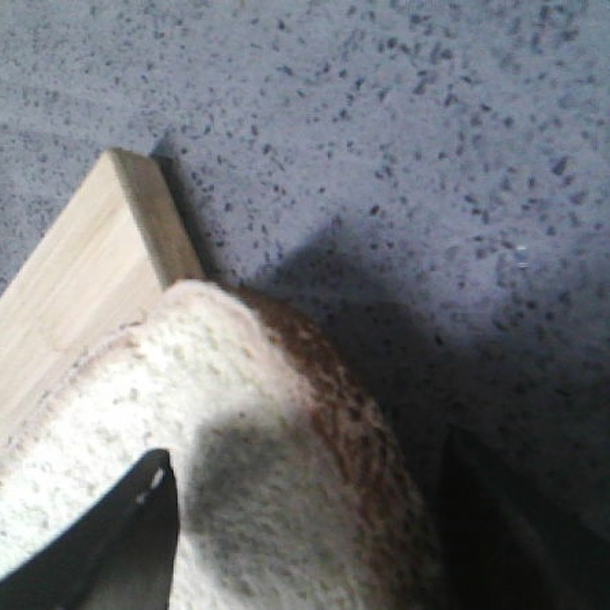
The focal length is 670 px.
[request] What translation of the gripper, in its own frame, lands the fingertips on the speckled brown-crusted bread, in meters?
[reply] left by 0.002; down by 0.004; back by 0.009
